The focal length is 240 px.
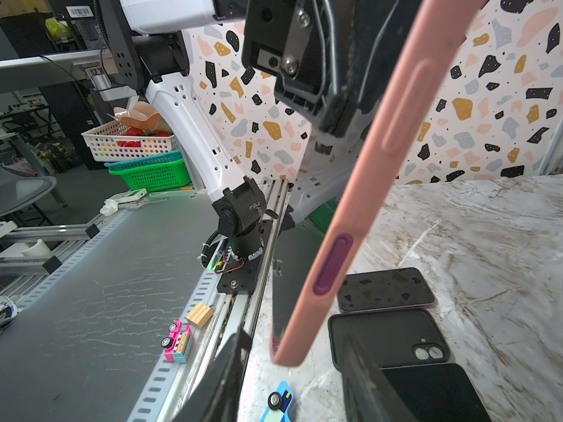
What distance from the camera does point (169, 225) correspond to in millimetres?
642

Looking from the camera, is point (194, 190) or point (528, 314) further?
point (194, 190)

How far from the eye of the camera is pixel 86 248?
61.8 centimetres

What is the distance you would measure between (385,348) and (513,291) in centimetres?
23.0

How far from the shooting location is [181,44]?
379 millimetres

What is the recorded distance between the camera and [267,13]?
129 millimetres

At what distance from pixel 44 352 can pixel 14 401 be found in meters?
0.065

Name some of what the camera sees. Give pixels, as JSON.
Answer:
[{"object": "pink phone case", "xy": [387, 153]}]

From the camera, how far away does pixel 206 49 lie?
61.4cm

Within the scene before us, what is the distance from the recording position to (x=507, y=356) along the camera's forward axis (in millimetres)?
287

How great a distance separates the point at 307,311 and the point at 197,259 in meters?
0.491

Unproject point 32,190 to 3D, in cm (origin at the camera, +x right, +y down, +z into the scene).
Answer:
(-114.8, -9.2, 115.4)

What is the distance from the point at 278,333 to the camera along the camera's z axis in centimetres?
8.7

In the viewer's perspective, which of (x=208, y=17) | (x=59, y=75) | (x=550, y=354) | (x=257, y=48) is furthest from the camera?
(x=59, y=75)

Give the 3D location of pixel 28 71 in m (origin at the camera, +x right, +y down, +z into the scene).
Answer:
(-0.602, -0.314, 0.593)

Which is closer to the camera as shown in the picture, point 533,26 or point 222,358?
point 222,358

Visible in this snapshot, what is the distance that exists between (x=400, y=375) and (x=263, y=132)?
1.999 feet

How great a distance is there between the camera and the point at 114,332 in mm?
408
